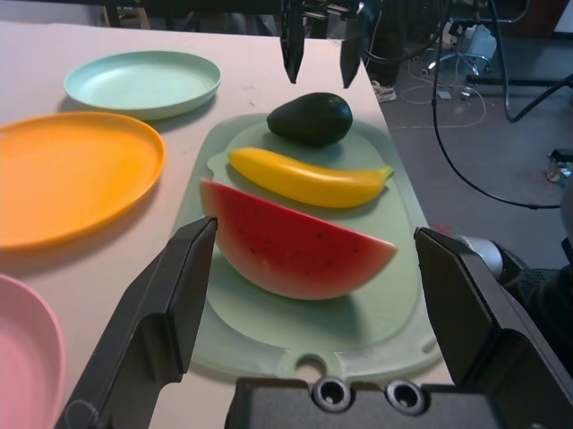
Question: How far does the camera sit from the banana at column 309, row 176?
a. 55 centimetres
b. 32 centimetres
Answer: b

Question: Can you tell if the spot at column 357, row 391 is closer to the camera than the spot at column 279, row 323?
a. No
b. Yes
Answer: b

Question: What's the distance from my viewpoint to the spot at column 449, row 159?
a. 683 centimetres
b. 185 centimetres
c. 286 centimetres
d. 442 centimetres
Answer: b

